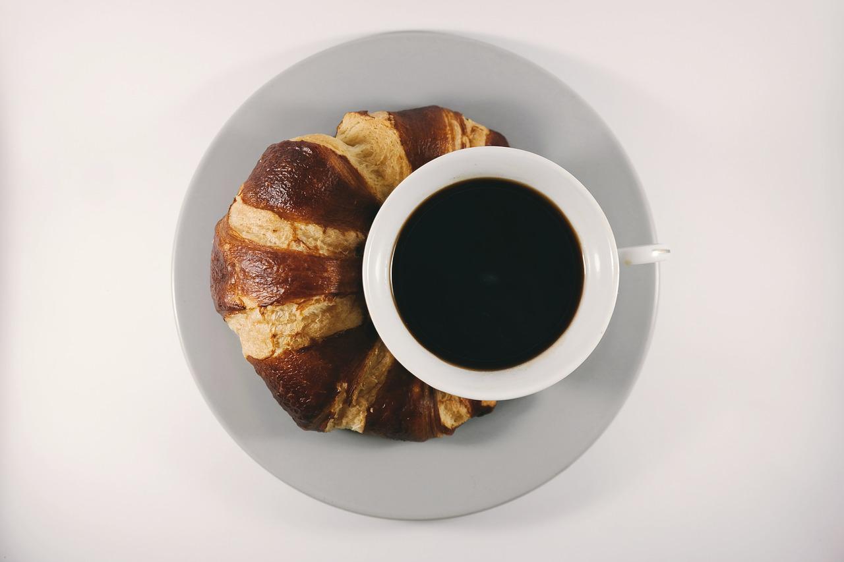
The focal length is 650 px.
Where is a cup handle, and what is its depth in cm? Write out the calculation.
Pixel: (644, 254)
Endpoints: (618, 256), (670, 252)
Span in the image = √((670 - 618)² + (256 - 252)²) = 52 px
Actual span ≈ 1.9 cm
Distance = focal length · actual span / span in the image = 650 · 1.9 / 52 = 23.8 cm
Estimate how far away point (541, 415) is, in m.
0.29
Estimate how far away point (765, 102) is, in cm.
34.7
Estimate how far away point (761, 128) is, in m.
0.35
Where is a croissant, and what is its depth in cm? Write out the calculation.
Pixel: (322, 273)
Endpoints: (328, 430), (348, 114)
Span in the image = √((348 - 328)² + (430 - 114)²) = 317 px
Actual span ≈ 12.2 cm
Distance = focal length · actual span / span in the image = 650 · 12.2 / 317 = 25.0 cm
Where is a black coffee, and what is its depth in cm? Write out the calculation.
Pixel: (488, 274)
Endpoints: (401, 318), (570, 228)
Span in the image = √((570 - 401)² + (318 - 228)²) = 191 px
Actual span ≈ 7.6 cm
Distance = focal length · actual span / span in the image = 650 · 7.6 / 191 = 25.9 cm
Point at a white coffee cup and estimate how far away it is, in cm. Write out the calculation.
Pixel: (588, 242)
Endpoints: (363, 280), (666, 257)
Span in the image = √((666 - 363)² + (280 - 257)²) = 304 px
Actual span ≈ 11.4 cm
Distance = focal length · actual span / span in the image = 650 · 11.4 / 304 = 24.4 cm
